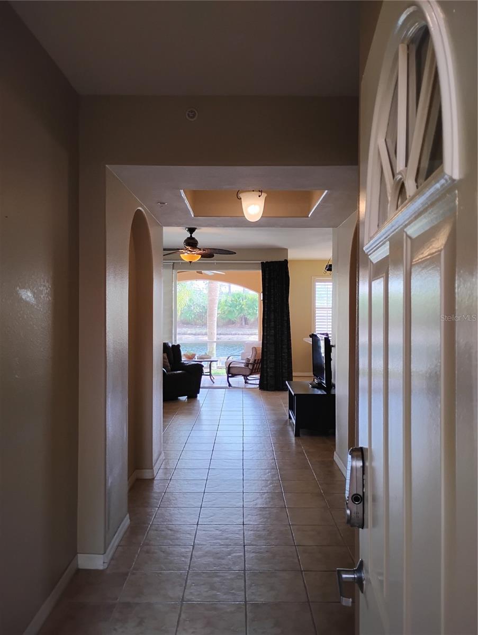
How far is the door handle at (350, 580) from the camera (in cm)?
114.1
